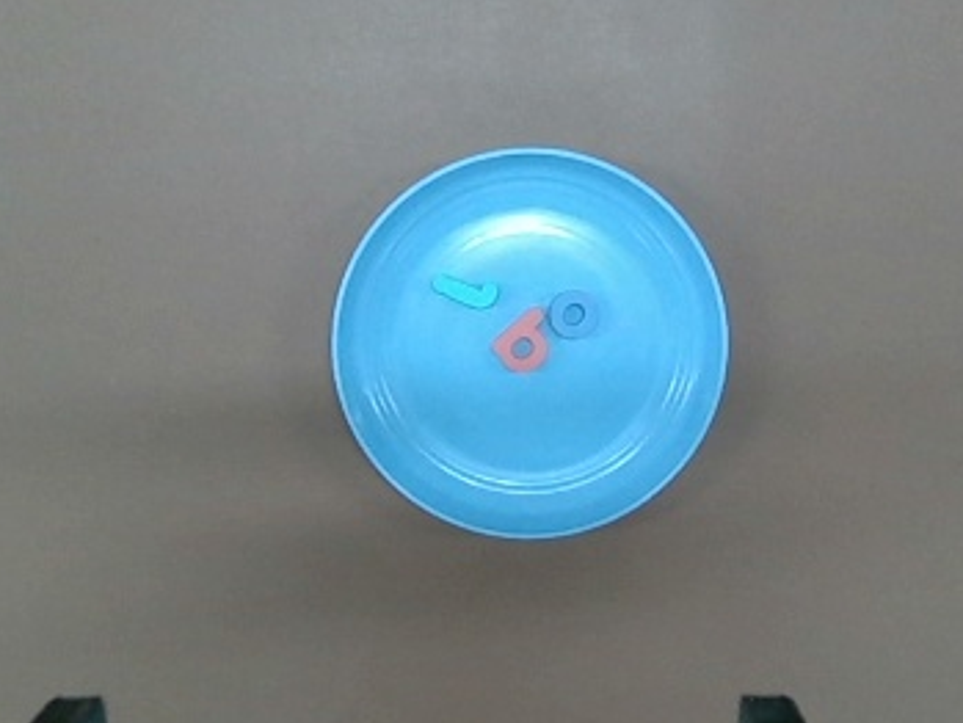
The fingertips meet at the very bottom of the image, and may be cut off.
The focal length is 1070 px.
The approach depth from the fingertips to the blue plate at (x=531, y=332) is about 39.0 centimeters.
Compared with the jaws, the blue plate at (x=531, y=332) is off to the right.
